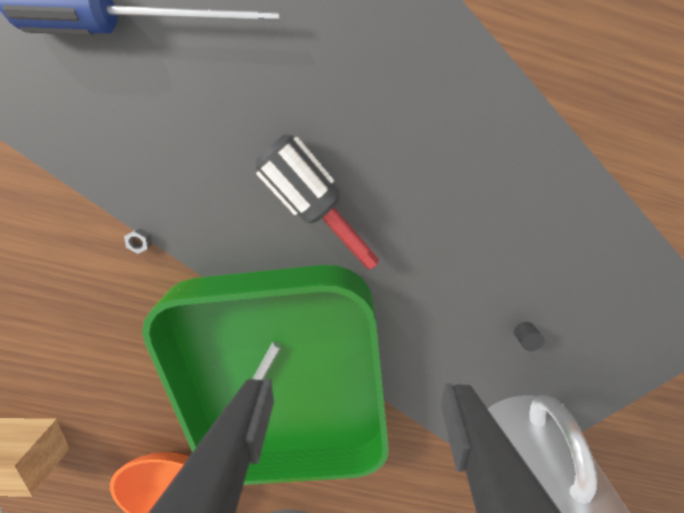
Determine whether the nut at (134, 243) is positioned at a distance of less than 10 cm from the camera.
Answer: nope
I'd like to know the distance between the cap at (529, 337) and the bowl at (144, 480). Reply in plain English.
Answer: About 34.5 cm.
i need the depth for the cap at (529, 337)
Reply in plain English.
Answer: Estimated at 23.6 cm.
